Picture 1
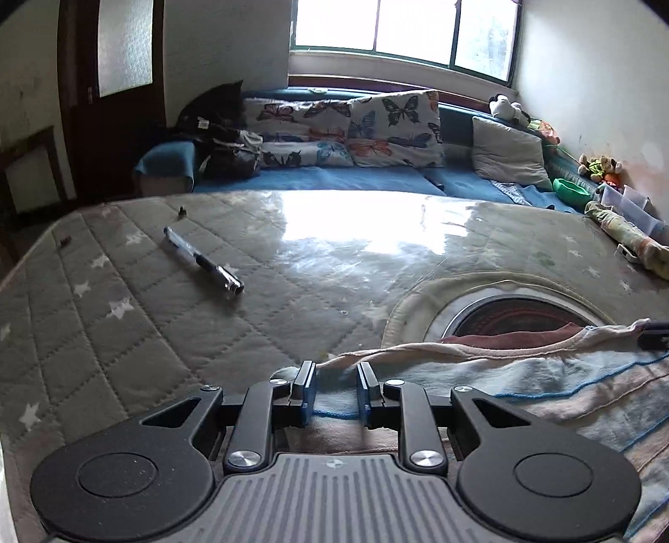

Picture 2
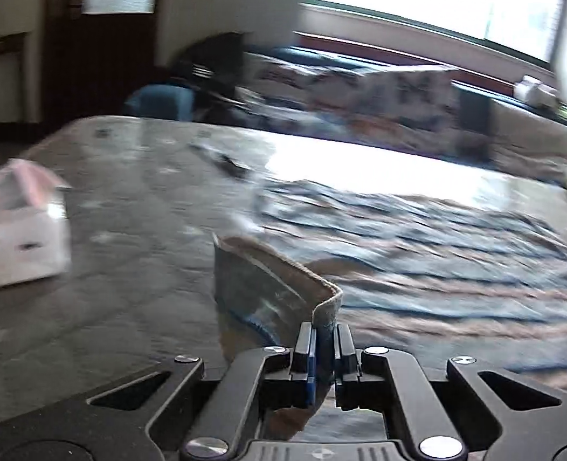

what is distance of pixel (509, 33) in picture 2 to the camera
about 245.6 cm
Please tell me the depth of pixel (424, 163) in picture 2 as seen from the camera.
about 67.1 cm
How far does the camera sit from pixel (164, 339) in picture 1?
about 19.6 cm
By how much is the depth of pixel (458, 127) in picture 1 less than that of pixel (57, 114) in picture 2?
57.1 cm
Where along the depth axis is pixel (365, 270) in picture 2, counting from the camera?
about 35.0 cm
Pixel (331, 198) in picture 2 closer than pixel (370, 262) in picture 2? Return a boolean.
false
